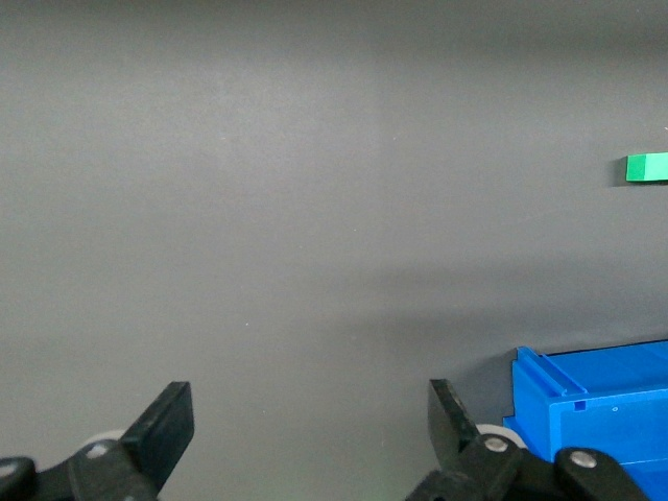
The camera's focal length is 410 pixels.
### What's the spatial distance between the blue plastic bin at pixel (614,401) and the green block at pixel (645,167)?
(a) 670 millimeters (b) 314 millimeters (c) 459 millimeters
b

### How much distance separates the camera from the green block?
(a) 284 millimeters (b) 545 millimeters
b

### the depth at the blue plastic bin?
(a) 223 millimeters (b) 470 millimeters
b

